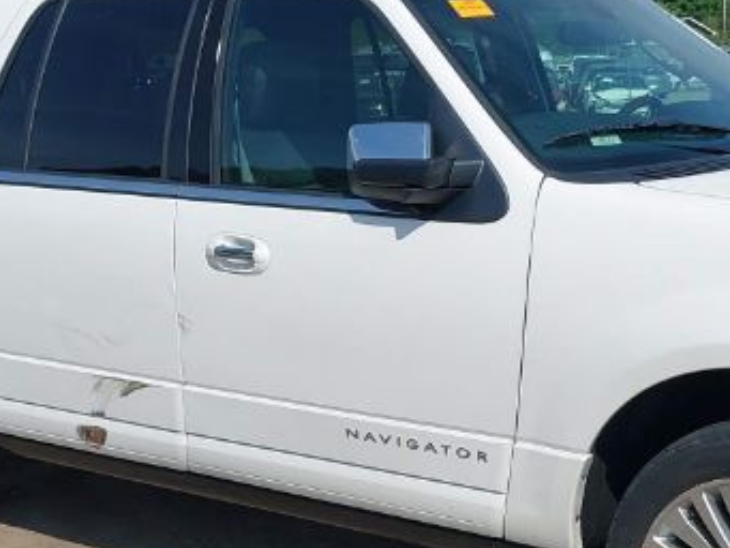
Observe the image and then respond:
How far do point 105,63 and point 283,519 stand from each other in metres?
1.92

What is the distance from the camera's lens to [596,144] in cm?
416

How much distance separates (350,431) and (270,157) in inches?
33.3

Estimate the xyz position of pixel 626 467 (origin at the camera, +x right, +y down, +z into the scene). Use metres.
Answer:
(0.70, 0.52, 4.06)

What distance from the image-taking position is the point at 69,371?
5.02 metres

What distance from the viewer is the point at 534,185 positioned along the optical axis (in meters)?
3.95

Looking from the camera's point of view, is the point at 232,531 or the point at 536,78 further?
the point at 232,531

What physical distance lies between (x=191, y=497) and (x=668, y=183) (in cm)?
302

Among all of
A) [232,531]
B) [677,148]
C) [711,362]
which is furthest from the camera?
[232,531]

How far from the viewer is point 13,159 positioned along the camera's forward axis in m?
5.18

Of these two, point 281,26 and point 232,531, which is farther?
point 232,531

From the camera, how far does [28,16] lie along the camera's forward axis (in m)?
5.31

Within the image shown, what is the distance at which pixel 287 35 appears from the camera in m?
4.60

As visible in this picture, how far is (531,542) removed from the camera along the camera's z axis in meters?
4.03

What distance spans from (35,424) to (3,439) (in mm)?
275

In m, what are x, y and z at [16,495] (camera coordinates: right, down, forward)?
(-1.45, 0.92, 6.44)

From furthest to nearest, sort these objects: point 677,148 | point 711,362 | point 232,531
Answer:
point 232,531 > point 677,148 > point 711,362

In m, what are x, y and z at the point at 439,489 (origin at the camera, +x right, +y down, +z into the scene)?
(0.20, 0.59, 4.16)

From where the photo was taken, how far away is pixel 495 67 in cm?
429

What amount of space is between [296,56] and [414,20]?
440 millimetres

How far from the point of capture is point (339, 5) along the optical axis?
451cm

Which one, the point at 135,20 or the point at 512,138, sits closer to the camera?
the point at 512,138

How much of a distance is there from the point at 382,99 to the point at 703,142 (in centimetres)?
91
